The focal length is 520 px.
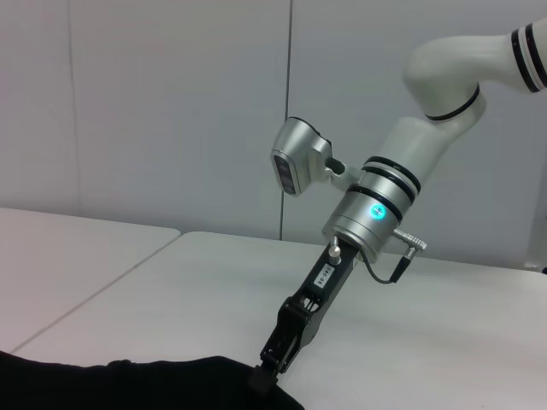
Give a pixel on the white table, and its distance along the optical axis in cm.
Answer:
[427,342], 56.8 cm

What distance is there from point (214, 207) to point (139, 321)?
363 mm

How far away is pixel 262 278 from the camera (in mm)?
719

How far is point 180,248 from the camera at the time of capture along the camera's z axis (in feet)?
2.717

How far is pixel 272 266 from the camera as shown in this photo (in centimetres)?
76.7

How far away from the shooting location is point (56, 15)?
886mm

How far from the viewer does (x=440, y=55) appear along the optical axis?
1.564 feet

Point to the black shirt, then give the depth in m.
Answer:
[172,385], 0.460 m

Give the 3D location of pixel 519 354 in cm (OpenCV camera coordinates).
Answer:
(26.4, 15.5, 55.3)

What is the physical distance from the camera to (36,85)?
929mm

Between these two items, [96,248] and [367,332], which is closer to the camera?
[367,332]

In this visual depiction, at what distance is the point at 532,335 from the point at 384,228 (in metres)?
0.267

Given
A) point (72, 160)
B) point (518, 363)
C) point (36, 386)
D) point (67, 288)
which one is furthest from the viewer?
point (72, 160)

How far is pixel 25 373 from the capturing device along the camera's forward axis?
47.1 centimetres

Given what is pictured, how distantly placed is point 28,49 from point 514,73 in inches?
31.24

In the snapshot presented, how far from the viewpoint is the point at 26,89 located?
0.935 m

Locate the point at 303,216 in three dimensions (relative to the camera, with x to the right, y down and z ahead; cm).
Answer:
(6.2, 1.4, 89.1)

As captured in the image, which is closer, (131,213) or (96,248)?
(96,248)

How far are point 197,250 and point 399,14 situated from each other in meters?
0.470
